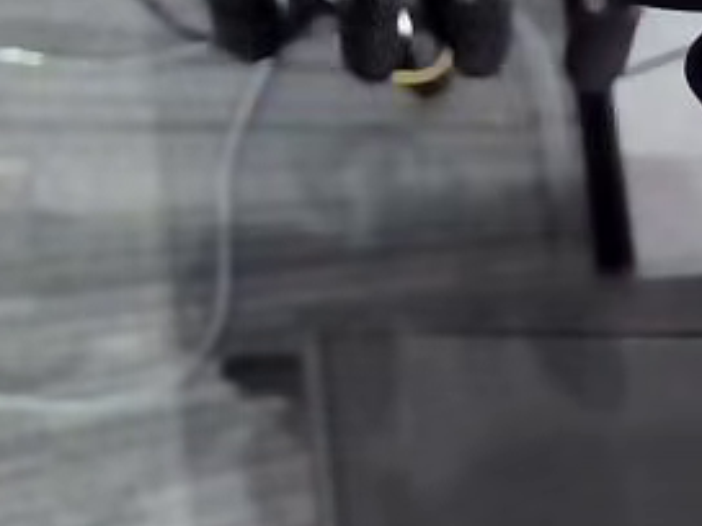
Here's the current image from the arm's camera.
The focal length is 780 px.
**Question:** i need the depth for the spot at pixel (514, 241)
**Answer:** 75.7 cm

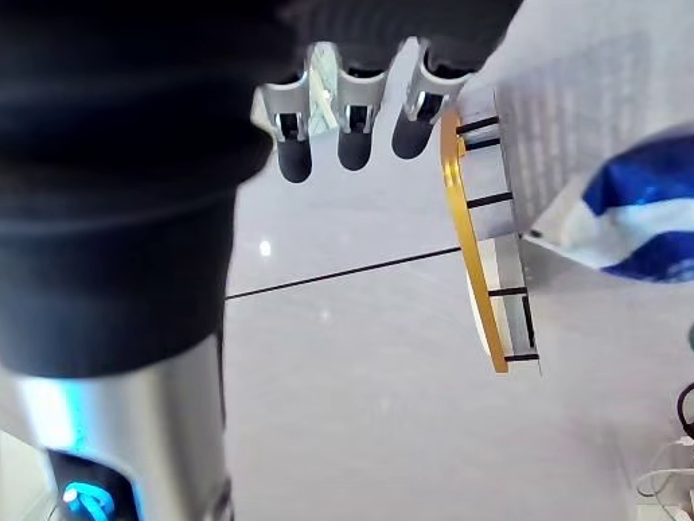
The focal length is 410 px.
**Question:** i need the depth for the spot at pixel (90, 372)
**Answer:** 6.6 cm

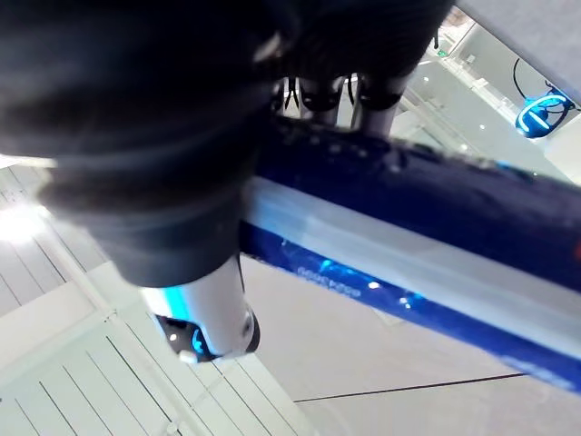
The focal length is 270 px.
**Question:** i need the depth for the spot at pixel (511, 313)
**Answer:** 7.3 cm

